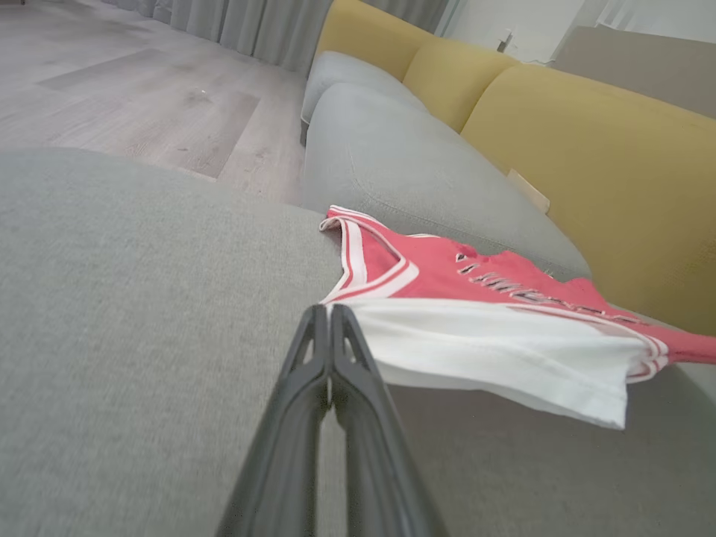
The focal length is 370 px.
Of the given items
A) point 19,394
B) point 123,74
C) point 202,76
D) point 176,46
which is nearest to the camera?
point 19,394

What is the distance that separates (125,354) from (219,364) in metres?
0.046

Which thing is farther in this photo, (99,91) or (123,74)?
(123,74)

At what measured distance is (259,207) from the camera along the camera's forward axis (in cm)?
35.6

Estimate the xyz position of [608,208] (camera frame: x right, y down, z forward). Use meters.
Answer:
(0.549, -0.132, 0.841)

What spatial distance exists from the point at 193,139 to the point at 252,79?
4.699 feet

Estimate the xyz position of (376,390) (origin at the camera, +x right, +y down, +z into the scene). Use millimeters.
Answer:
(4, 24, 72)

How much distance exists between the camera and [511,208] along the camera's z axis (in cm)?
78.8

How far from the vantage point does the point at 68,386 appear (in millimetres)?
148

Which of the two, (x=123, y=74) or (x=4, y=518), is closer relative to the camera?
(x=4, y=518)

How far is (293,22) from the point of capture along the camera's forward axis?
313.9cm

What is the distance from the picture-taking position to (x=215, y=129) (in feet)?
4.890

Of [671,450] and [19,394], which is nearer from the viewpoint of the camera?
[19,394]

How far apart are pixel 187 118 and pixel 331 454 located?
163.3 cm

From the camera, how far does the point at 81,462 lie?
12.8 centimetres

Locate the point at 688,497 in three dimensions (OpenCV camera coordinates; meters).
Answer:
(0.227, 0.157, 0.248)

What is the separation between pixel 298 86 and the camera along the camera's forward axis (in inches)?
112.74

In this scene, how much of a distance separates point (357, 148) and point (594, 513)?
0.702 meters

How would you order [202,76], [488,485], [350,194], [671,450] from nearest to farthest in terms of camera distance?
[488,485] < [671,450] < [350,194] < [202,76]

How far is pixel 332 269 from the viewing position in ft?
0.983

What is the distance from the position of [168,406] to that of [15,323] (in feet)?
0.295

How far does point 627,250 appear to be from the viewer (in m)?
0.768

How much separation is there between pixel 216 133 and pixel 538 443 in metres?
1.555
